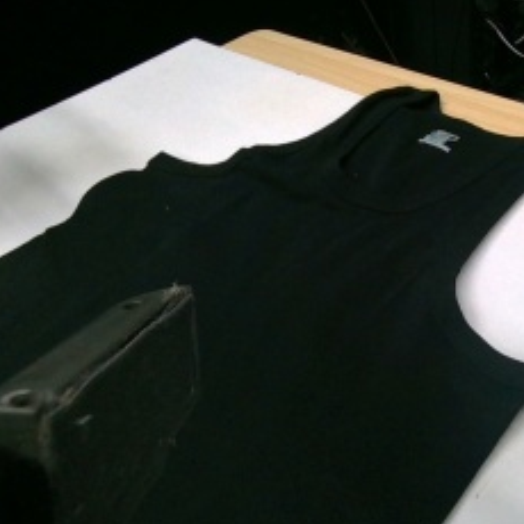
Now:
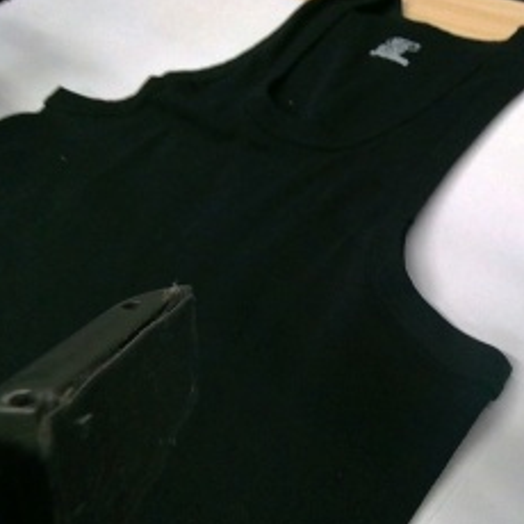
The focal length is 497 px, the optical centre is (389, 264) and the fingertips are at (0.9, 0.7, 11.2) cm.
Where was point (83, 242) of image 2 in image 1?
[188, 274]
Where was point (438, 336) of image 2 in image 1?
[482, 354]
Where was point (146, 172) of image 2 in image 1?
[239, 222]
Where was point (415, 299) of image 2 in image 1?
[464, 327]
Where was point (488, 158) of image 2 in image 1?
[517, 226]
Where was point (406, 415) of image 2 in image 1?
[458, 411]
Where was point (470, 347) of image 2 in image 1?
[506, 362]
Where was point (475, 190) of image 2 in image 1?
[507, 250]
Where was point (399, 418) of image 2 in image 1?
[452, 413]
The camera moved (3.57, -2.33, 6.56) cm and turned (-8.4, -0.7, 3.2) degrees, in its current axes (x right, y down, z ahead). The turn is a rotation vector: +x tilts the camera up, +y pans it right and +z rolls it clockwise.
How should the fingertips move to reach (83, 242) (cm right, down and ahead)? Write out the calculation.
Same point in image 1: (188, 274)
Lens distortion: small
With the camera's turn undone = (188, 274) rotated by (8.4, 0.7, -3.2) degrees = (193, 212)
Disparity in x = 193 − 83 = 110 px
Pixels from centre = 193 − 389 = -196 px
Depth = (focal length × move right − pixels from centre × move ahead) ÷ disparity = (497 × 3.57 − (-196) × 6.56) ÷ 110 = (1774.29 − (-1285.76)) ÷ 110 = 3060.05 ÷ 110 = 27.8 cm
Right of the camera ≈ -17.3 cm
Down from the camera ≈ -1.2 cm
Offset = (right, down, depth) − fingertips = (-17.3, -1.2, 27.8) − (0.9, 0.7, 11.2) = (-18.2, -1.9, 16.6) cm
Between the fingers? no
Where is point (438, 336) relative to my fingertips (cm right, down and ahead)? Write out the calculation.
Same point in image 1: (482, 354)
Lens distortion: small
With the camera's turn undone = (482, 354) rotated by (8.4, 0.7, -3.2) degrees = (490, 275)
Disparity in y = 275 − 336 = -61 px
Pixels from centre = 275 − 264 = 11 px
Depth = (focal length × move down − pixels from centre × move ahead) ÷ disparity = (497 × (-2.33) − 11 × 6.56) ÷ (-61) = (-1158.01 − 72.16) ÷ (-61) = -1230.17 ÷ (-61) = 20.2 cm
Right of the camera = (x − centre x) × depth ÷ focal length = (438 − 389) × 20.2 ÷ 497 = 2.0 cm
Down from the camera = (y − centre y) × depth ÷ focal length = (336 − 264) × 20.2 ÷ 497 = 2.9 cm
Offset = (right, down, depth) − fingertips = (2.0, 2.9, 20.2) − (0.9, 0.7, 11.2) = (1.1, 2.2, 9.0) cm
Between the fingers? no
